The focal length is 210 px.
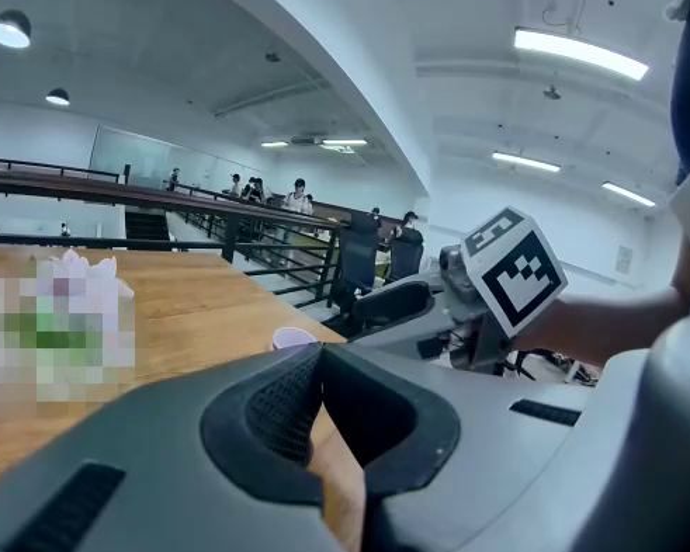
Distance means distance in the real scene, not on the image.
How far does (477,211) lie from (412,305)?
5529 millimetres

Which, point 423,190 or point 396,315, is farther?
point 423,190

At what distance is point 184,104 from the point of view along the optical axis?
3.266 m

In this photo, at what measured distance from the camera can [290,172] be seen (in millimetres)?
5435

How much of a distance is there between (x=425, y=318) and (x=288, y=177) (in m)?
6.182

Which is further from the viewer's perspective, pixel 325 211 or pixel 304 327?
pixel 325 211

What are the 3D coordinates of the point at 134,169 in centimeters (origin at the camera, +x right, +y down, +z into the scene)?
(-516.3, -247.2, 329.0)

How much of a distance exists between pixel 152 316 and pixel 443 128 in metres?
5.301

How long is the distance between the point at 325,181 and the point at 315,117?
1795 mm

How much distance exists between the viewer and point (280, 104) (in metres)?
3.748

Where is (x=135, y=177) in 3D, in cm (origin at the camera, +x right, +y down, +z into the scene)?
(-519.5, -229.4, 341.9)

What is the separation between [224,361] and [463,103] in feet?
14.962

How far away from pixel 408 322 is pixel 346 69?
1.920 m

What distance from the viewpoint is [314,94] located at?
328.7 cm

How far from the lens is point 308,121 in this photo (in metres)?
4.482

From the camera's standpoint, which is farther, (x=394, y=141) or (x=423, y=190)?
(x=423, y=190)

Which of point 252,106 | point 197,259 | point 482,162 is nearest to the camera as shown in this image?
point 197,259

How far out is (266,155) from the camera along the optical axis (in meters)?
5.164

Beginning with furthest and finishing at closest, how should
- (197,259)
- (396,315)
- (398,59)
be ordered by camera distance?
(398,59) > (197,259) > (396,315)

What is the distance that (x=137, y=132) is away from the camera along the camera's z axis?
278.8 centimetres

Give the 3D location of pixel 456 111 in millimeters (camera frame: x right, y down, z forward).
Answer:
(2174, -2951, 3049)

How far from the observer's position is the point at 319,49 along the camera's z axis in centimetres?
95.5

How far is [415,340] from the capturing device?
168 mm
